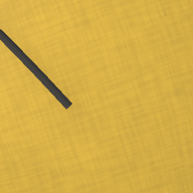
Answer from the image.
The surface at (99, 192) is how far from the camera? Measure in inches. No need to be exact. -> 8
The surface at (7, 166) is how far from the camera? Measure in inches. No need to be exact. -> 8
The surface at (107, 144) is how far from the camera? Measure in inches. No need to be exact. -> 8
